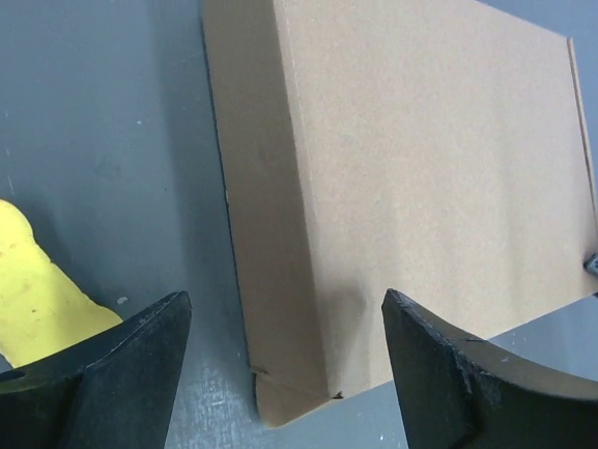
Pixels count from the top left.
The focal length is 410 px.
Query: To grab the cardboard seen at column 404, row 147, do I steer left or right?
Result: right
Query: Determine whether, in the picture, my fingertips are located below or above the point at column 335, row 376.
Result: above
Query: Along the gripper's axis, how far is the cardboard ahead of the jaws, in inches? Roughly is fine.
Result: 3 inches
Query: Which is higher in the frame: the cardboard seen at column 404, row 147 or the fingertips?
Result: the cardboard seen at column 404, row 147
